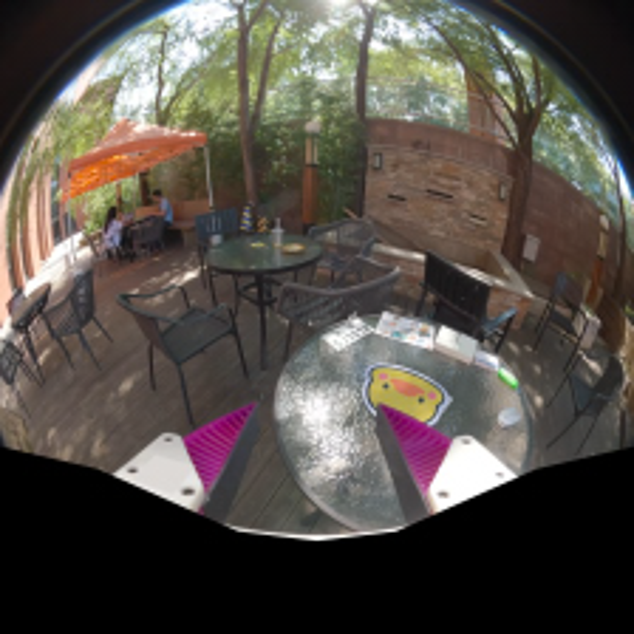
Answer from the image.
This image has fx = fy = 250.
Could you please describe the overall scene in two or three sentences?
The photograph shows a shaded outdoor patio with wooden decking, round tables and numerous dark chairs, surrounded by trees and a stone-faced wall. In the foreground, two gripper fingers extend towards a glass-topped table holding a yellow cartoon-faced item and several small objects. In the background, people are seated near an orange canopy.

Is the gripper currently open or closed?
The gripper is open.

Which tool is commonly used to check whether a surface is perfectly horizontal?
A spirit level

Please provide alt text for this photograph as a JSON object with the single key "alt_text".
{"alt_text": "Fisheye view of an outdoor patio with round tables, dark chairs, trees and an orange canopy, seen from behind a gripper with magenta and black fingers."}

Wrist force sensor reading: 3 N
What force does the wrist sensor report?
The wrist sensor reports a force of 3 N.

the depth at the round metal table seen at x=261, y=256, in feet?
4.8 ft

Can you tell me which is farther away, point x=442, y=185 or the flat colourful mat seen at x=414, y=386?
Point x=442, y=185

